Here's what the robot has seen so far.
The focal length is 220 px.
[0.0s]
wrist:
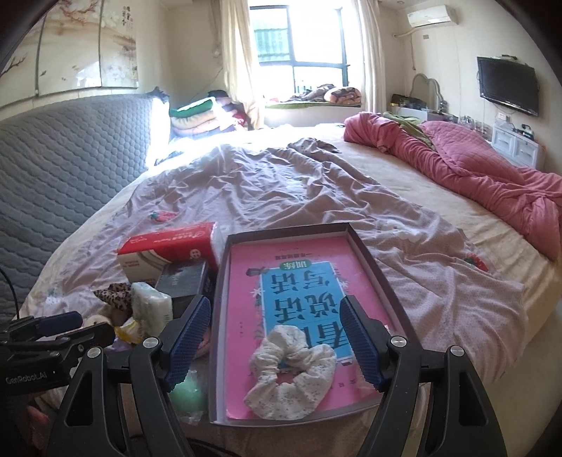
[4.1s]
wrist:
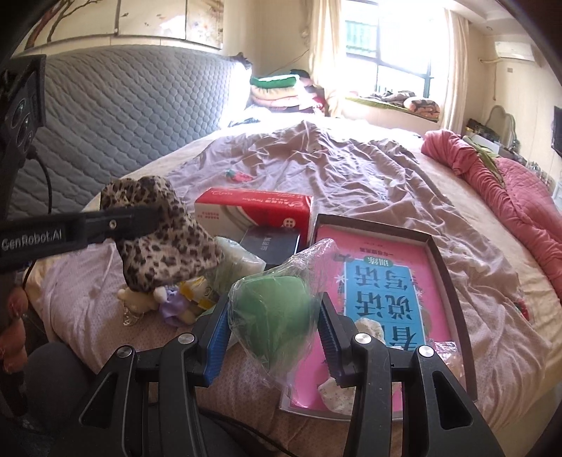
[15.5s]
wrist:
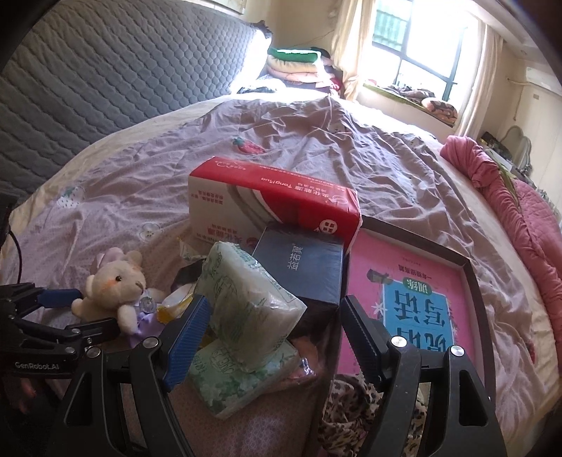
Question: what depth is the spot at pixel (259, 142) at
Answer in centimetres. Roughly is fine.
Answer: 48

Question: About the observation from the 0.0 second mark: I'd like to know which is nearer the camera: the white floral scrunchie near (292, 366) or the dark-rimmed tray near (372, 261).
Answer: white floral scrunchie

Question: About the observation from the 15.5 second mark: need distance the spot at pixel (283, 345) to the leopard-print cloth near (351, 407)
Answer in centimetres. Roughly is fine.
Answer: 7

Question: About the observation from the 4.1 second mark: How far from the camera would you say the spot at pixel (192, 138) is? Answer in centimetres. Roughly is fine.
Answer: 96

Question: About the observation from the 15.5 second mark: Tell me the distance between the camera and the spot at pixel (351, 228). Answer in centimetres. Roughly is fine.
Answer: 19

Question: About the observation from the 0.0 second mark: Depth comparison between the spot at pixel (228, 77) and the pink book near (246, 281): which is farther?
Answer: spot at pixel (228, 77)

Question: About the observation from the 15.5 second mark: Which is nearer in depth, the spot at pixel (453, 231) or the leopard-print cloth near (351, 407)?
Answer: leopard-print cloth near (351, 407)

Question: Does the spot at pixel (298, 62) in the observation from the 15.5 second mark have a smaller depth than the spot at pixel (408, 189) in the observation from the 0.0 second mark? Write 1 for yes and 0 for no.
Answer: 0

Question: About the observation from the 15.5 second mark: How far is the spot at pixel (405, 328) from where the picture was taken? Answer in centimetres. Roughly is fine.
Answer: 19

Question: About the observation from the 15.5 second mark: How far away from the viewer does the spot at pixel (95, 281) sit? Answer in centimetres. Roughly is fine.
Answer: 13

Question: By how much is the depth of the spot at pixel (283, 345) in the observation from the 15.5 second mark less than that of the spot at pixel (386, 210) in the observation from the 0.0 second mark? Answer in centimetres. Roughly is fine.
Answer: 33

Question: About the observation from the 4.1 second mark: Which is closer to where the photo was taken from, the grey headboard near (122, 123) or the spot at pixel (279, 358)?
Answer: spot at pixel (279, 358)

